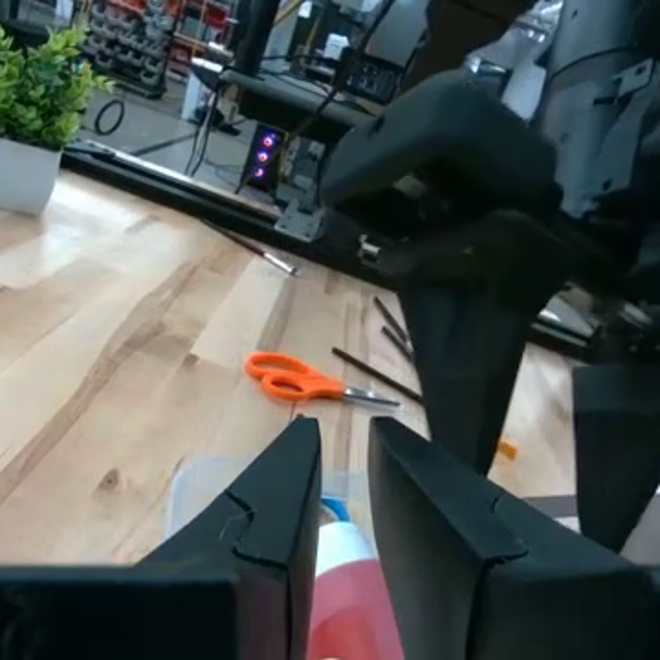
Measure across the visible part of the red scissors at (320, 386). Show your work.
Physical size ≈ 13.1 cm
Opposite edges: (244, 367), (397, 405)
Apparent size = √((397 - 244)² + (405 - 367)²) = 158 px
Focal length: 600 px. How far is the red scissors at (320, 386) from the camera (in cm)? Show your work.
Depth = focal length × physical size / apparent size = 600 × 13.1 / 158 = 49.7 cm
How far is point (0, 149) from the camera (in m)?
0.536
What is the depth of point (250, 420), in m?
0.400
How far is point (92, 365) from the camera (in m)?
0.392
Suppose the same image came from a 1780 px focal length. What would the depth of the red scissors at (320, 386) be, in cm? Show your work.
Depth = focal length × physical size / apparent size = 1780 × 13.1 / 158 = 147.6 cm
